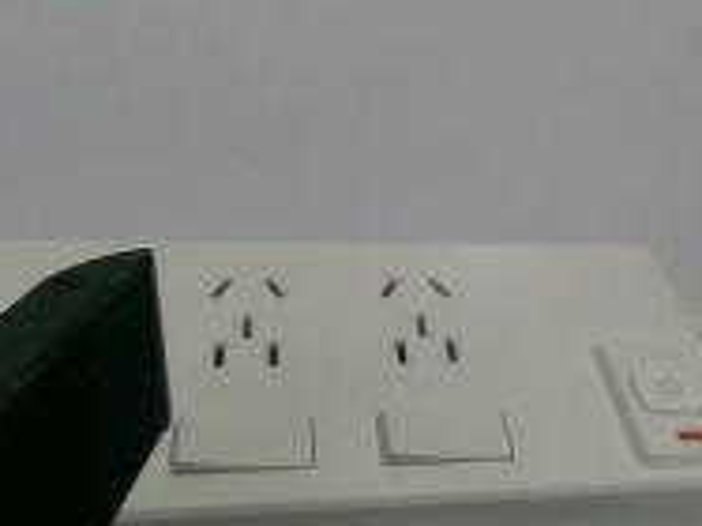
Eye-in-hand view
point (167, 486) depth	17.2 cm
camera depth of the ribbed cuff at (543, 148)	Not found
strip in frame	YES
